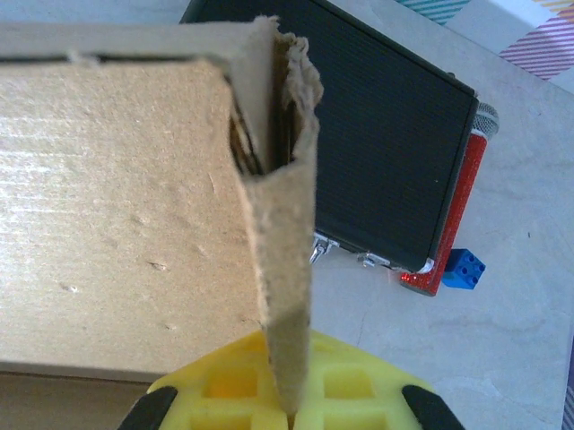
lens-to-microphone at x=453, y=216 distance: 367 millimeters.
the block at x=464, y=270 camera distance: 370 millimeters.
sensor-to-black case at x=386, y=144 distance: 329 millimeters.
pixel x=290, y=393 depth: 61 millimeters.
